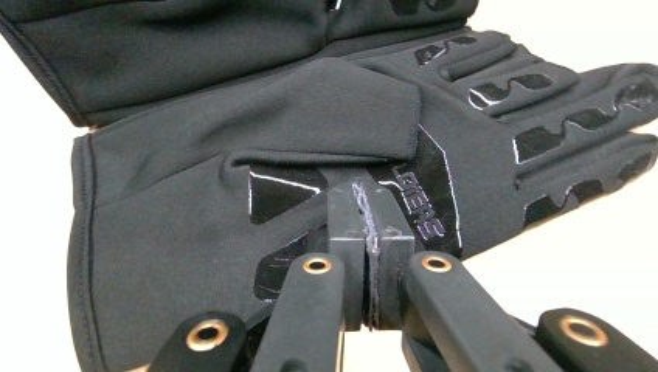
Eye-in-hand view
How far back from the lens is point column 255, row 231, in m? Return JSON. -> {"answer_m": 0.116}
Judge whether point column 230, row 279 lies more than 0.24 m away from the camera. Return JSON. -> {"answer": false}
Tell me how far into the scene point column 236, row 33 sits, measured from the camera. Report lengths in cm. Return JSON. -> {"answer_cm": 18.0}
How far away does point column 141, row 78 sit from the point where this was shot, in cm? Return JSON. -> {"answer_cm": 17.1}
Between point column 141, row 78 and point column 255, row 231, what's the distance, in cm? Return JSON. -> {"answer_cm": 11.4}
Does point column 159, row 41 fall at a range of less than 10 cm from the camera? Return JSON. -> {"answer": false}
